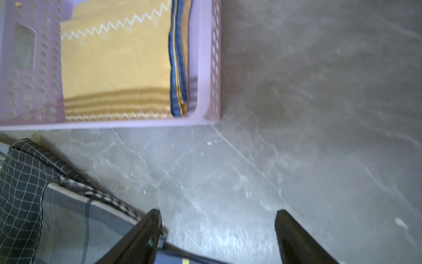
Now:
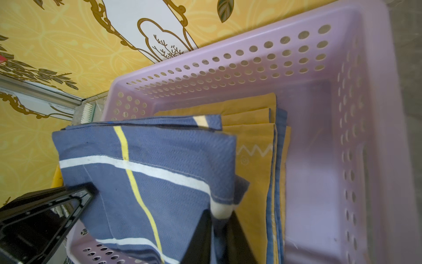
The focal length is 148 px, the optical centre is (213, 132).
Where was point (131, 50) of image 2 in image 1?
out of view
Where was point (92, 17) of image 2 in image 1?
out of view
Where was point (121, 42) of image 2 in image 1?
out of view
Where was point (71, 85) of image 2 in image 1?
out of view
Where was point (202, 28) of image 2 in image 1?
out of view
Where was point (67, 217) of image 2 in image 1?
out of view
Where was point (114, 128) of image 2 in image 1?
out of view
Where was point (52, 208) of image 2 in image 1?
out of view
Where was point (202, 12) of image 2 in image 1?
out of view
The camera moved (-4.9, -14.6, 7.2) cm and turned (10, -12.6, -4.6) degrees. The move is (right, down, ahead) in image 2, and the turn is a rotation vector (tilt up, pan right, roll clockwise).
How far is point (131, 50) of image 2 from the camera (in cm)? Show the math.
Same point in image 1: out of view, so can't triangulate
Depth ≈ 31.6 cm
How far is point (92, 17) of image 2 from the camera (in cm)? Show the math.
Same point in image 1: out of view, so can't triangulate
Depth ≈ 25.5 cm
